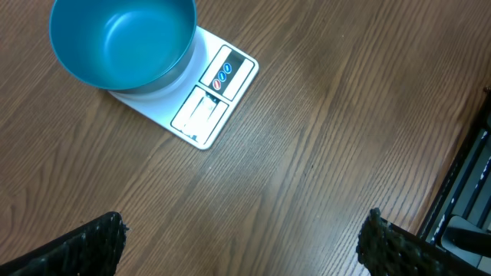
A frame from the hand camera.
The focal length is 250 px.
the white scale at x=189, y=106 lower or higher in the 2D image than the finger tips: higher
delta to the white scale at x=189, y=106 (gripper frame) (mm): 78 left / 40 down / 258 forward
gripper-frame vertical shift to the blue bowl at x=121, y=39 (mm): 45 up
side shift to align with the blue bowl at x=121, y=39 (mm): 172 left
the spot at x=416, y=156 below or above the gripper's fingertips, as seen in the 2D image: above
